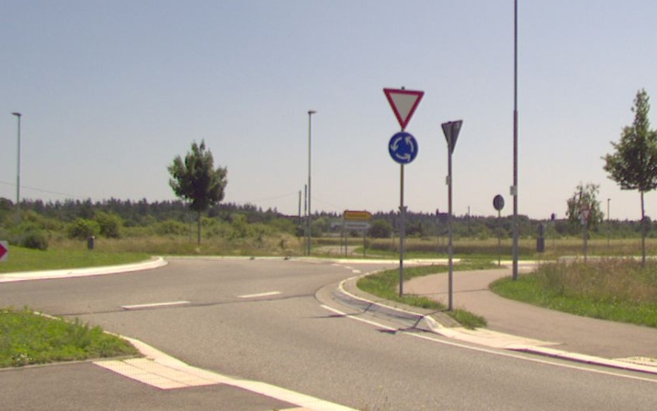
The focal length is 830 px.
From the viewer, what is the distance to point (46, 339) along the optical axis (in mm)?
9429

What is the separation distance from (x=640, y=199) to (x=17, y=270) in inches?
683

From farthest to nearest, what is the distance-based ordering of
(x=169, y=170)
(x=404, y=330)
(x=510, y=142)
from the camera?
(x=169, y=170), (x=510, y=142), (x=404, y=330)

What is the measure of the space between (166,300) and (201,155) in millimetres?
37665

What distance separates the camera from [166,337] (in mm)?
11115

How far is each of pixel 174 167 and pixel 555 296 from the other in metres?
38.6

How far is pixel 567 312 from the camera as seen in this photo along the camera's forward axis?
1536cm

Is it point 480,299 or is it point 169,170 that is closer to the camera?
point 480,299

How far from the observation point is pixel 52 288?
19.2 metres

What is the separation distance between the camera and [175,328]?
12.1m

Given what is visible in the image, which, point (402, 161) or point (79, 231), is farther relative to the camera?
point (79, 231)

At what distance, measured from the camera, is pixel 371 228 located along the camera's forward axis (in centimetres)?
3789

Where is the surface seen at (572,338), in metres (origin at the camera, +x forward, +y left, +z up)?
(11.46, -3.45, -1.83)

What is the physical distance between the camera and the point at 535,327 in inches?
506

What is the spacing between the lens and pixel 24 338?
30.6ft

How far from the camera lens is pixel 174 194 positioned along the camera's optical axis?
53389mm

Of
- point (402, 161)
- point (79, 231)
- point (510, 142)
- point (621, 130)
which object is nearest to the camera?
point (402, 161)

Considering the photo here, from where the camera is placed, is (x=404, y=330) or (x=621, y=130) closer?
(x=404, y=330)

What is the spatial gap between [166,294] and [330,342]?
8187 mm

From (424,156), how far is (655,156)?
1100 cm

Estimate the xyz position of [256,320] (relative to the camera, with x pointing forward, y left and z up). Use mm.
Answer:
(13311, 1108, -1771)

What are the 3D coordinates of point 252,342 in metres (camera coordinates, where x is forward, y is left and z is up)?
(10.75, 0.95, -1.70)

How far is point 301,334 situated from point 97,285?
1016 centimetres
